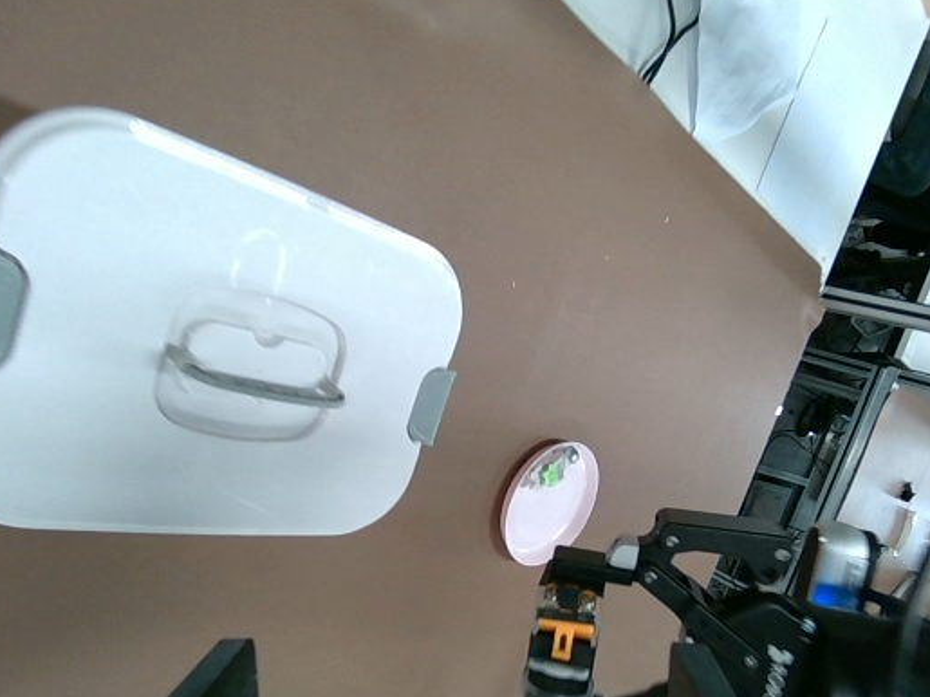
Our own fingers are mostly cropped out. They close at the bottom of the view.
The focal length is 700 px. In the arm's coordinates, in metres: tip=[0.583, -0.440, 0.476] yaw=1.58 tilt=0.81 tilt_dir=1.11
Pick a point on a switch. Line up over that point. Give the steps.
Switch: at (564, 652)
Spot straight below the gripper: (82, 358)
Offset right in the picture: about 0.107 m
Offset up in the picture: about -0.103 m
Picture right, in the arm's axes = (cos(yaw), sin(yaw)) = (cos(1.58), sin(1.58)) = (-0.009, 1.000)
Picture up, in the arm's axes = (-sin(yaw), cos(yaw)) = (-1.000, -0.009)
Move = offset right * picture right + offset up * picture up = 0.107 * (-0.009, 1.000) + (-0.103) * (-1.000, -0.009) = (0.102, 0.108) m
Goal = tip + move = (0.583, -0.440) + (0.102, 0.108) = (0.685, -0.332) m
Length of the move = sqrt(0.102^2 + 0.108^2) = 0.149 m
Lined up already (within 0.02 m)? 0.149 >= 0.02, so no
